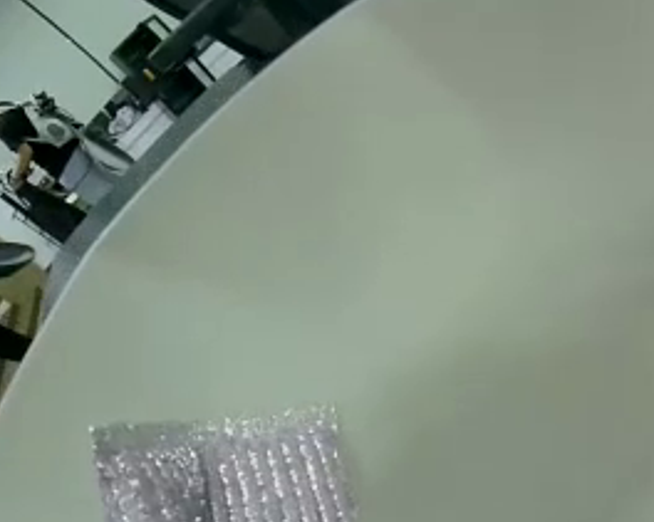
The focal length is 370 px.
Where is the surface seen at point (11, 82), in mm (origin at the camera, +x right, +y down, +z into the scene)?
(-2774, -1984, 2770)

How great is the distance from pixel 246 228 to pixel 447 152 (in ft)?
0.222

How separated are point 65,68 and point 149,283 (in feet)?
13.907

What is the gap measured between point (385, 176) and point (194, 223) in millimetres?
61

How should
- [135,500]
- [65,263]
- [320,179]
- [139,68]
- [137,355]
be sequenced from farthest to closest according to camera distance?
[139,68] > [65,263] > [320,179] > [137,355] > [135,500]

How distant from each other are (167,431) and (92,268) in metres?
0.058

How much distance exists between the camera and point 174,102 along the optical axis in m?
3.506

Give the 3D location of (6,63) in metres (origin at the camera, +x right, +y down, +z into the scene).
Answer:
(-2.754, -2.167, 2.684)

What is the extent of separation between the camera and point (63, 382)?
85 millimetres

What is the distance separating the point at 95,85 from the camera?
10.725ft

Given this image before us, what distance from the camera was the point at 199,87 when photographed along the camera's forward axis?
3.556 metres

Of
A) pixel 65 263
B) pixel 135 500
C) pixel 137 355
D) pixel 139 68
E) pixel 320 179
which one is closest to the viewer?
pixel 135 500

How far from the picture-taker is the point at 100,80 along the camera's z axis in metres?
3.278

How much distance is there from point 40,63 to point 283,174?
4.269 m

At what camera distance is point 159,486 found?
84 mm

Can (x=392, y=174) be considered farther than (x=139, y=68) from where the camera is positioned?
No

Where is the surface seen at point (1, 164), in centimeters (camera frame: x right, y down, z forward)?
(-303.7, -120.1, 284.8)

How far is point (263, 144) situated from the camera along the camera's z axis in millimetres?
119

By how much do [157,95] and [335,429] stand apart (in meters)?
4.011

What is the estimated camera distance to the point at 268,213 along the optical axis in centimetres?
12.0

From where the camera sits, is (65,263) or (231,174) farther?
(65,263)

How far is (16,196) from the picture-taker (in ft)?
7.121

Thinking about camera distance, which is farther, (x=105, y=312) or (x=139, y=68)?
(x=139, y=68)
